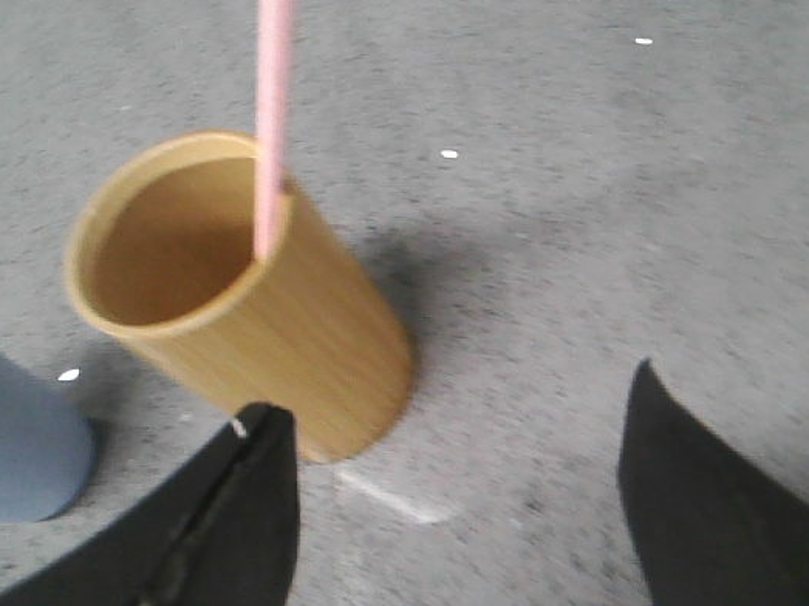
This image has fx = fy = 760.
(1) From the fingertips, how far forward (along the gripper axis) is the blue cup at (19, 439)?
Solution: Looks like 7 inches.
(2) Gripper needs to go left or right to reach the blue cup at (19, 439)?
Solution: Left, judging by the image.
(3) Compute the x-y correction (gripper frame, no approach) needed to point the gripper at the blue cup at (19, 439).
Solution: The gripper should go 7 inches to the left and 5 inches down.
